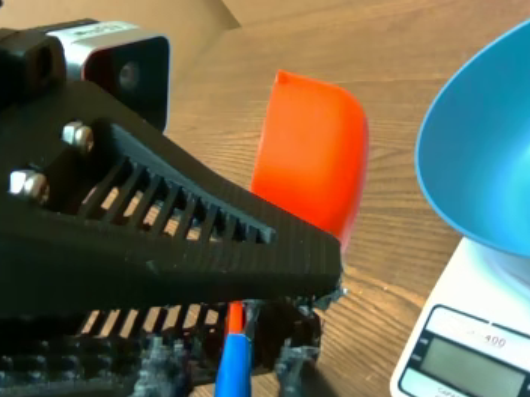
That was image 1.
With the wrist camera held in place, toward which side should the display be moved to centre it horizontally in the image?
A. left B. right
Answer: A.
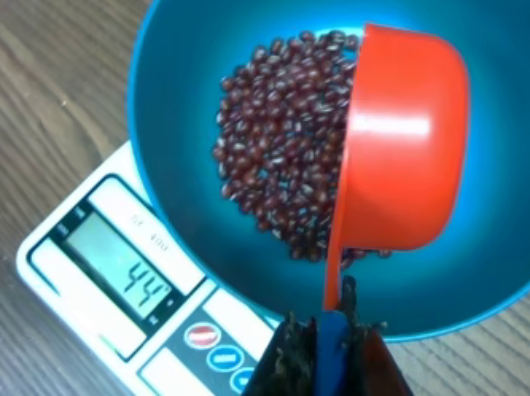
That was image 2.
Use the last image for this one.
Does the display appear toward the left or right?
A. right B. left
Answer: B.
